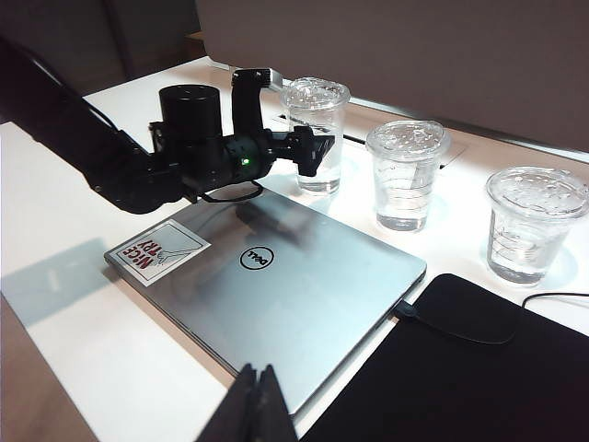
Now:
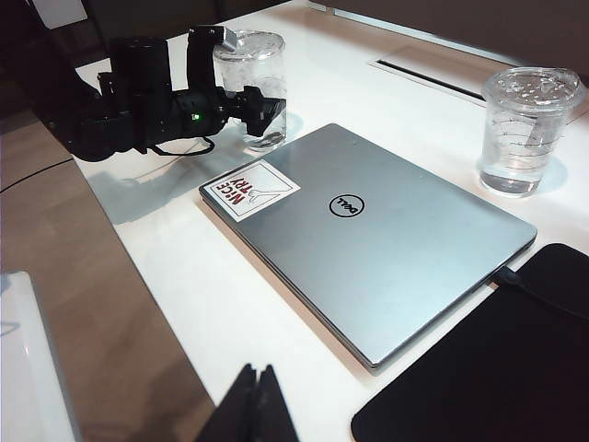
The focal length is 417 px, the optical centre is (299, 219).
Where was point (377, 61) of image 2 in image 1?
[280, 116]
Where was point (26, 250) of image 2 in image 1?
out of view
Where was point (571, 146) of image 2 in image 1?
[450, 184]
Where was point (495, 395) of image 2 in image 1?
[403, 426]
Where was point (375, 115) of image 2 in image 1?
[280, 167]
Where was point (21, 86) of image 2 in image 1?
moved
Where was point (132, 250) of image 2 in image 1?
[31, 330]
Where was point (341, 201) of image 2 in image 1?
[252, 253]
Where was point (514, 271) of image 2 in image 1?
[411, 303]
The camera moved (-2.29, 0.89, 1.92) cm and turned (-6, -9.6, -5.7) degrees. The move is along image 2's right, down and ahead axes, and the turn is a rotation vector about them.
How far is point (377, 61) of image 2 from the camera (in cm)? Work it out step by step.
In image 1: (280, 116)
Lens distortion: small
Corrected for the turn = (280, 116) rotated by (6, 9.6, 5.7) degrees = (364, 69)
Disparity in x = 364 - 377 = -13 px
Pixels from centre = 364 - 299 = 65 px
Depth = (focal length * move right - pixels from centre * move ahead) / disparity = (417 * (-2.29) - 65 * 1.92) / (-13) = (-954.93 - 124.8) / (-13) = -1079.73 / (-13) = 83.1 cm
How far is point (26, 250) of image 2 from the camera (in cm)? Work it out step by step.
In image 1: out of view, so can't triangulate
Estimated depth ≈ 160.5 cm
